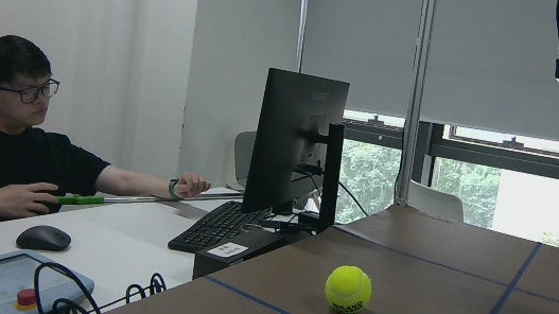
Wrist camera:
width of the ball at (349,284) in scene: 7 cm
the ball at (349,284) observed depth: 72 cm
